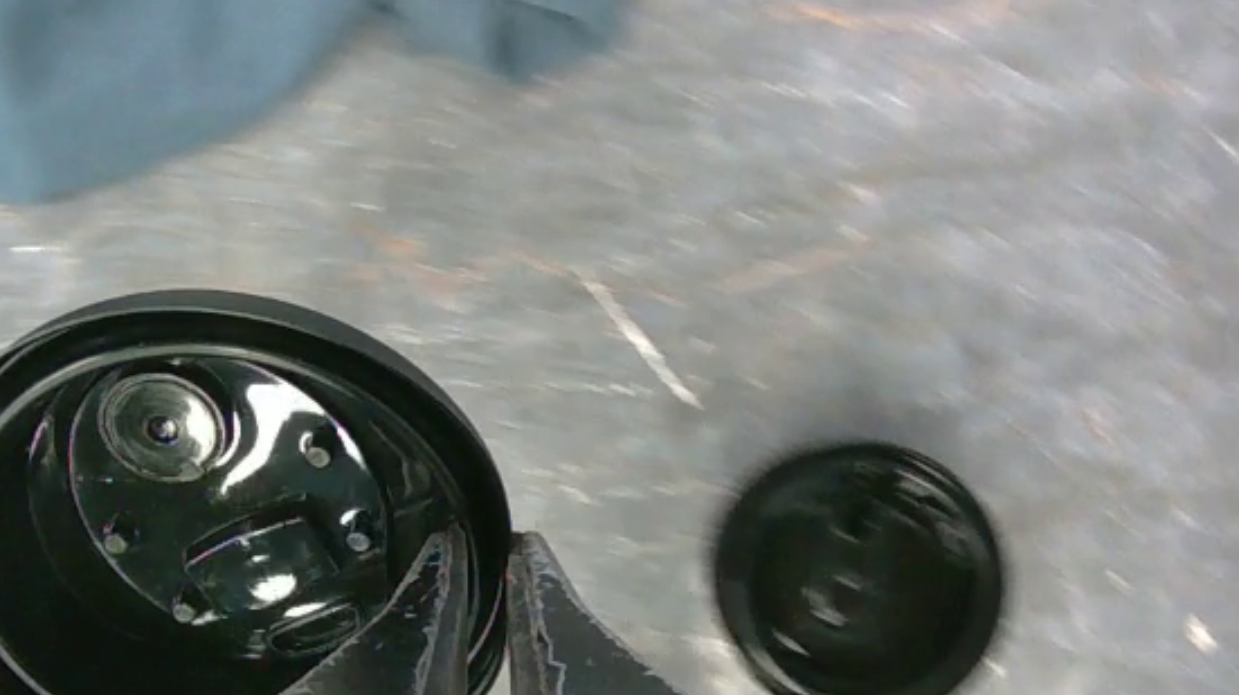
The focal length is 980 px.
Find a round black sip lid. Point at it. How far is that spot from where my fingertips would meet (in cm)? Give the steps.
Where the fingertips would meet: pixel (488, 551), depth ~ 15.0 cm
Round black sip lid: pixel (857, 552), depth ~ 32.0 cm
Forward = object depth - fingertip depth = 32.0 - 15.0 = 17.0 cm
Right of the fingertips ~ 12.0 cm
Down from the fingertips ~ 2.0 cm
Total distance = sqrt(forward**2 + right**2 + down**2) = sqrt(17.0**2 + 12.0**2 + 2.0**2) = 20.9 cm
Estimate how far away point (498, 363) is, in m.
0.391
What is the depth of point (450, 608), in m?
0.113
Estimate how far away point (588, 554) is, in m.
0.388
